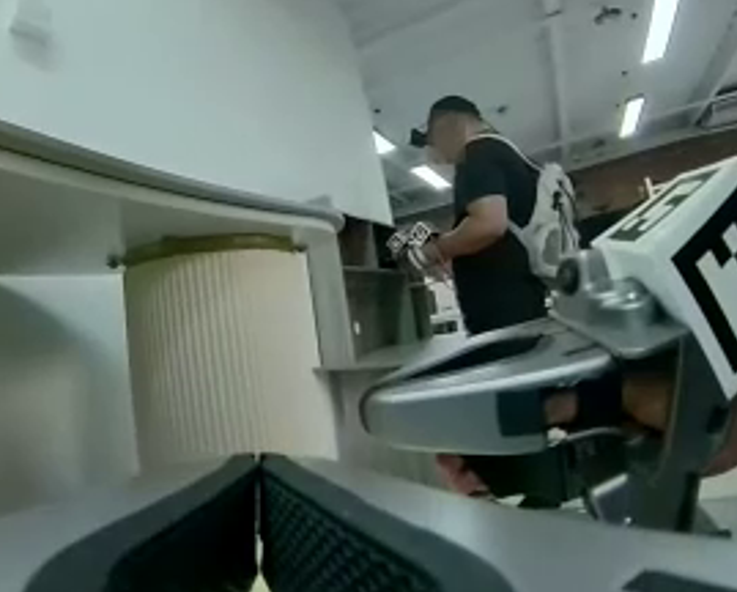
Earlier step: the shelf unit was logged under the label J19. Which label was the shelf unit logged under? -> The shelf unit was logged under the label J19.
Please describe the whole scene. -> The view is from a gripper close to pale furniture with open shelves and a cream ribbed panel. A man in dark clothes stands behind it, and a silver device with a black and white patterned marker reaches in from the right. Bright strip lights hang from the ceiling of the large room.
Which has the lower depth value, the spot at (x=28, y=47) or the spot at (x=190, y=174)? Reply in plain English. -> That's the spot at (x=28, y=47).
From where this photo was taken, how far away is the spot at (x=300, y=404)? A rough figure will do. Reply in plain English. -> Close to 59 centimetres.
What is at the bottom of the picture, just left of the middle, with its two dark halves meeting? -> It is the pair of black jaws of the gripper that carries the camera.
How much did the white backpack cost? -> Can't tell from the photo.
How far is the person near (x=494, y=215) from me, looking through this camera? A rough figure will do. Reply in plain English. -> I'd say 128 centimetres.
